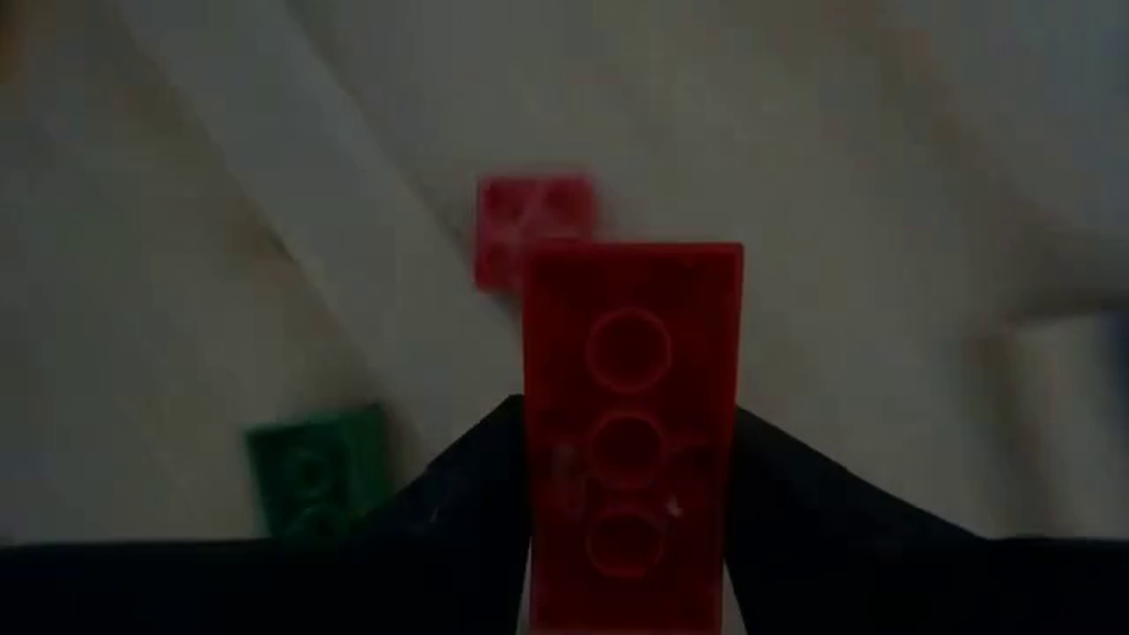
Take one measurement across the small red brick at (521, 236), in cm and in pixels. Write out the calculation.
Real size ~ 3.2 cm
Endpoints: (475, 236), (593, 236)
Size in pixels = 593 - 475 = 118 px
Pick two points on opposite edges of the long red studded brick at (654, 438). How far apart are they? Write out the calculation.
Real size ~ 3.1 cm
Endpoints: (526, 438), (731, 438)
Size in pixels = 731 - 526 = 205 px
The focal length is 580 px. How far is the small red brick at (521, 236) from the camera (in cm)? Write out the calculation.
Depth = focal length * real size / size in pixels = 580 * 3.2 / 118 = 15.7 cm
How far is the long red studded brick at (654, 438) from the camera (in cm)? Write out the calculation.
Depth = focal length * real size / size in pixels = 580 * 3.1 / 205 = 8.8 cm
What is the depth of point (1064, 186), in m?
0.155
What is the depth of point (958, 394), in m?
0.160
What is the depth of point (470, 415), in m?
0.177
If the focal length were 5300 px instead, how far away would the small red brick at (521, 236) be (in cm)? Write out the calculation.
Depth = focal length * real size / size in pixels = 5300 * 3.2 / 118 = 143.7 cm
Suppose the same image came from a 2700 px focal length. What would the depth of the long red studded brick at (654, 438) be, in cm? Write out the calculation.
Depth = focal length * real size / size in pixels = 2700 * 3.1 / 205 = 40.8 cm
